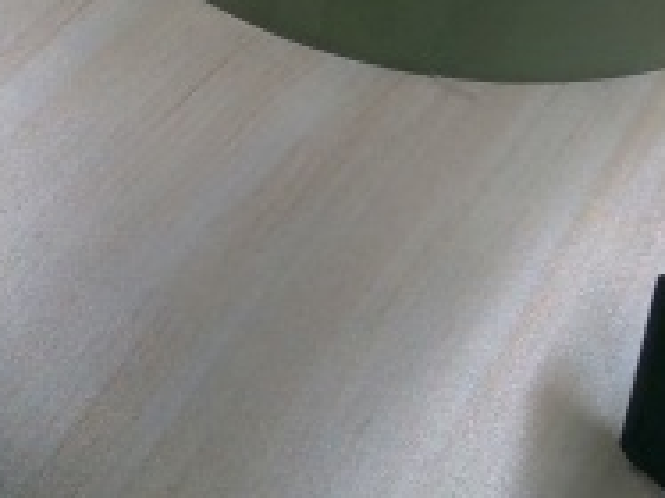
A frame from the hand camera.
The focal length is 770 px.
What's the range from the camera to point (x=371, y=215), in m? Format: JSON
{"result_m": 0.116}
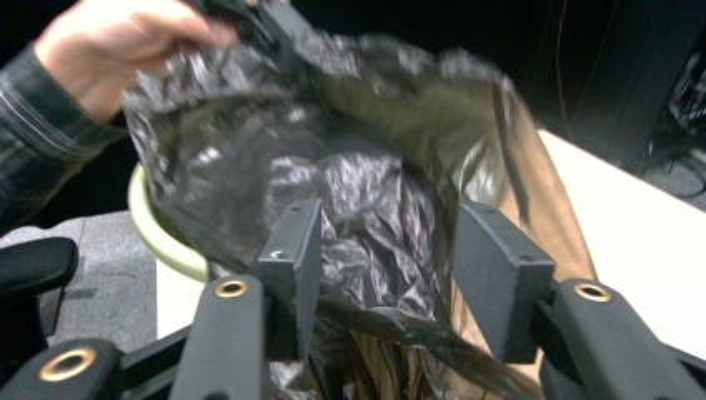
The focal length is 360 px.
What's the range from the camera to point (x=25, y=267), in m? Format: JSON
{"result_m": 0.412}
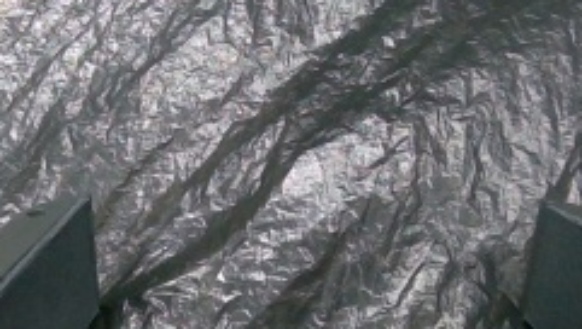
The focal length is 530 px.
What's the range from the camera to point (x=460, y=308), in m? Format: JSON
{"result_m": 0.102}
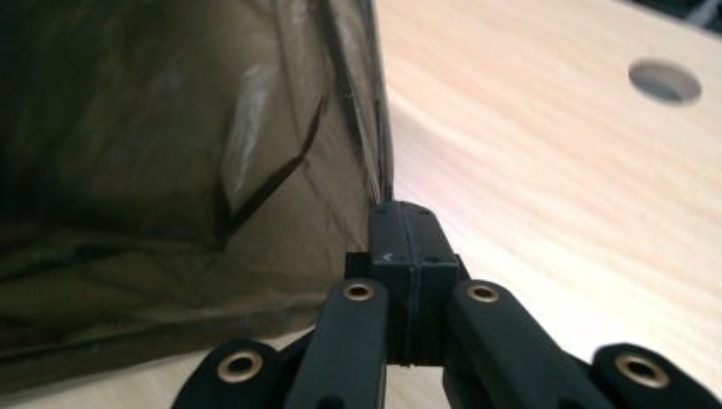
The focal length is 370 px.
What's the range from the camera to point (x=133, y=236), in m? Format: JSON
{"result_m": 0.206}
